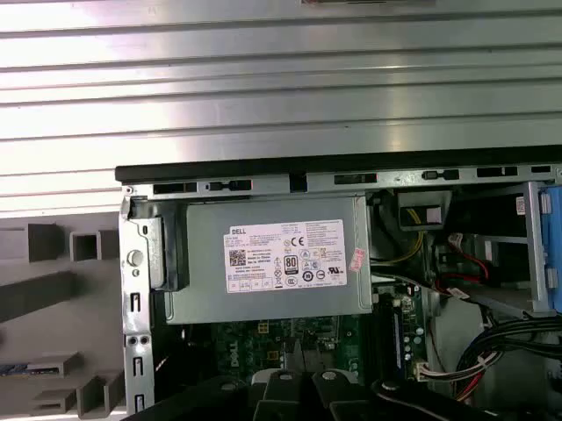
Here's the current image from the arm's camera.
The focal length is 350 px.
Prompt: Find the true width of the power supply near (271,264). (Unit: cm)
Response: 7.6 centimeters.

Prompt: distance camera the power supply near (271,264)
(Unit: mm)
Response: 223 millimeters.

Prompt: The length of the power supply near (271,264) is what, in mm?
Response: 115 millimeters.

